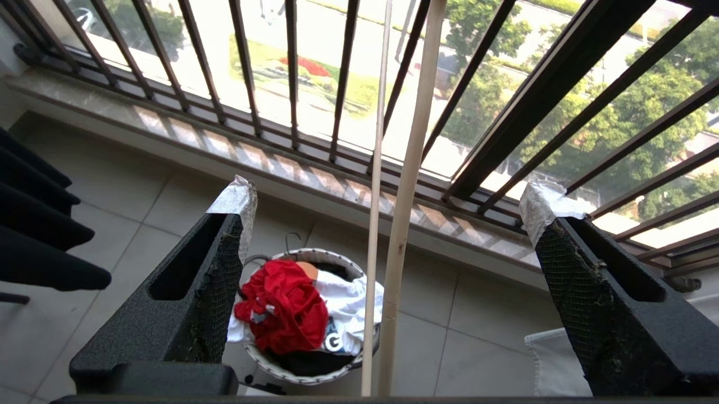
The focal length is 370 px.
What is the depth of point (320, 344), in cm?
93.4
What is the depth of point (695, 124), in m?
0.70
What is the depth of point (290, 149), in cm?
117.7
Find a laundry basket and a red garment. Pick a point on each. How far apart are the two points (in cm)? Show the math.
Laundry basket: pixel (305, 254), depth ≈ 105.2 cm
Red garment: pixel (288, 331), depth ≈ 87.9 cm
Difference across the image ≈ 16.4 cm
Depth difference = 105.2 - 87.9 = 17.3 cm
Distance = √(difference across the image² + depth difference²) = √(16.4² + 17.3²) = 23.8 cm
